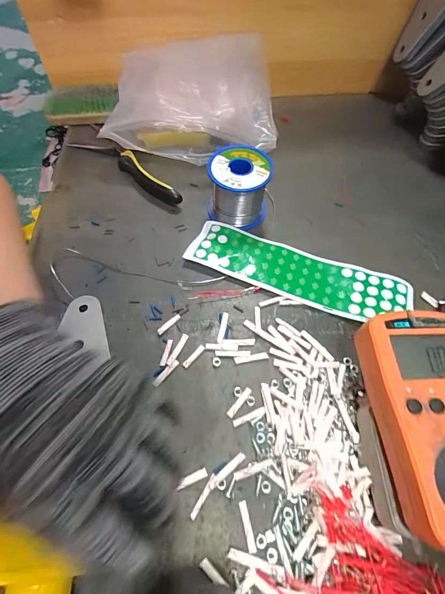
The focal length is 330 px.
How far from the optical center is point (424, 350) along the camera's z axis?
22.8 cm

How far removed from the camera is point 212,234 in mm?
353

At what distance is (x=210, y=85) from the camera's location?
372 millimetres

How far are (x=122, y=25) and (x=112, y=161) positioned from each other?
178 mm

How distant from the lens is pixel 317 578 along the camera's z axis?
22.5 centimetres

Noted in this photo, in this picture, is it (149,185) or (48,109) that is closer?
(149,185)

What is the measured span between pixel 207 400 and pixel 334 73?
0.503m

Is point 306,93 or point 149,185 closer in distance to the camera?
point 149,185

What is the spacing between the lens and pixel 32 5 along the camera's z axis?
14.34 inches

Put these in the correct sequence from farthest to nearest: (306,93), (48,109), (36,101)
(36,101), (306,93), (48,109)

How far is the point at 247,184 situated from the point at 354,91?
1.098 ft

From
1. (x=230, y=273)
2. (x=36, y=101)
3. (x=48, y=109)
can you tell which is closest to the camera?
(x=230, y=273)

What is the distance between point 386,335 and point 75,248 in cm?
29.8

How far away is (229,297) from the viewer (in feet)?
1.068

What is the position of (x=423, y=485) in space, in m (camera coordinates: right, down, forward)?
(0.110, 0.101, 0.199)

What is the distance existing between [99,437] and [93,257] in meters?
0.222

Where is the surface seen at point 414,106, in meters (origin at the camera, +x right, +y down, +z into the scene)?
(0.273, -0.275, 0.451)

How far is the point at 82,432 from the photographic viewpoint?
0.162 m

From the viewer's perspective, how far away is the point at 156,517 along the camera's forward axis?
0.568ft

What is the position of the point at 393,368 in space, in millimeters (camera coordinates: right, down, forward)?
(108, 43, 221)

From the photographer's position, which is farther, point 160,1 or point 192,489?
point 160,1

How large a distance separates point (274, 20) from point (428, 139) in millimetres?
259

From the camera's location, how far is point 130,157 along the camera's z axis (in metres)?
0.391
